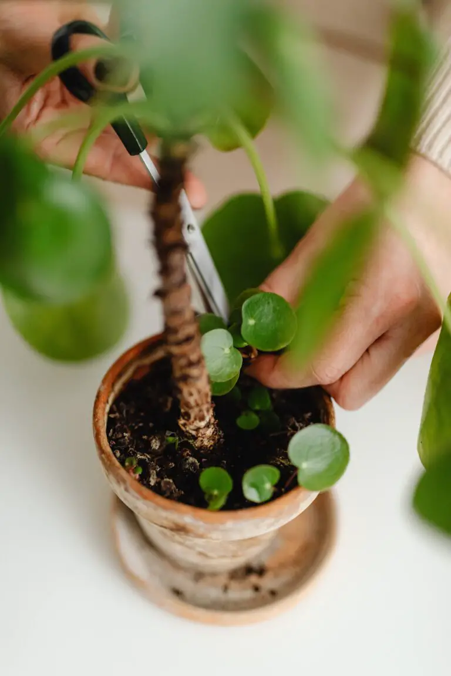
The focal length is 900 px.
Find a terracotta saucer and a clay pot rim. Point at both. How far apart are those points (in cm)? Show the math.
Terracotta saucer: pixel (237, 584), depth ≈ 49.6 cm
Clay pot rim: pixel (150, 493), depth ≈ 40.9 cm
Offset in the image plane ≈ 7.7 cm
Depth offset = 49.6 - 40.9 = 8.7 cm
Distance = √(offset in the image plane² + depth offset²) = √(7.7² + 8.7²) = 11.6 cm
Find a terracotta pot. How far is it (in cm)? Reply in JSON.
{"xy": [178, 518], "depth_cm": 40.7}
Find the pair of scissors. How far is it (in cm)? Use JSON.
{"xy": [138, 148], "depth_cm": 40.1}
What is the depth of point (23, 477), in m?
0.542
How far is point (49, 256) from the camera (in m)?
0.285
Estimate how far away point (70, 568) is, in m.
0.503
